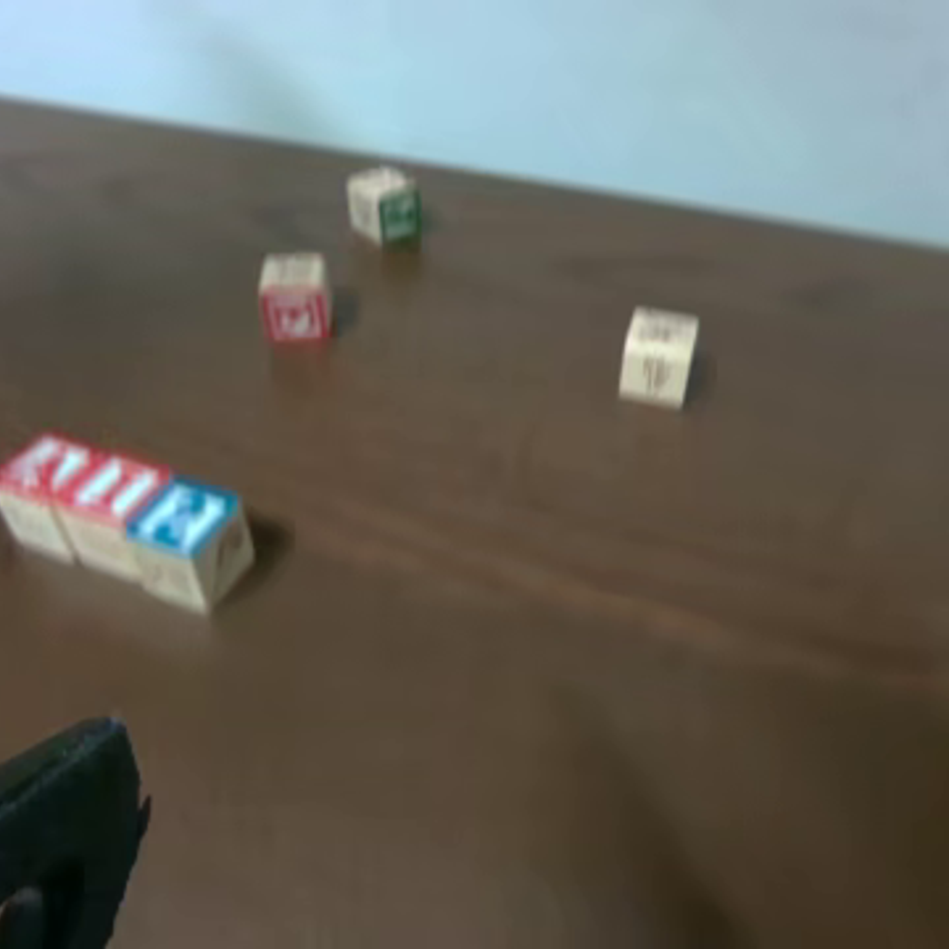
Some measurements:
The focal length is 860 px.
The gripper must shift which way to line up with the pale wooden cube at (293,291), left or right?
Left.
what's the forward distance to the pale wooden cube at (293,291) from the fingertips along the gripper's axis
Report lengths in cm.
33.6 centimetres.
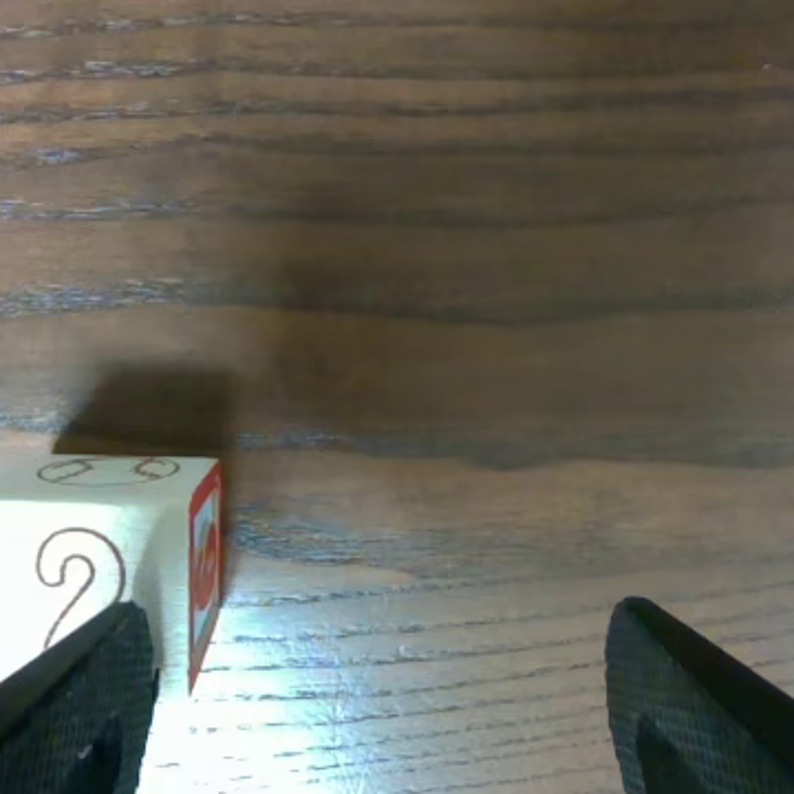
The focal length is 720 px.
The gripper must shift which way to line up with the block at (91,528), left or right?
Left.
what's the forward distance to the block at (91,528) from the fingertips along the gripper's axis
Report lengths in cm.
0.9 centimetres.
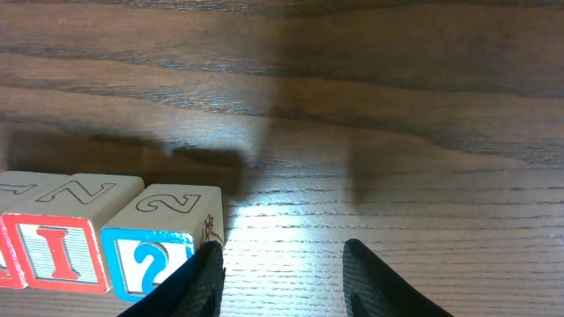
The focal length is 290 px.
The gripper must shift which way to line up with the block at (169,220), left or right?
Left.
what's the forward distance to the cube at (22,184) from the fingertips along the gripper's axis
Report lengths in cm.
1.9 centimetres.
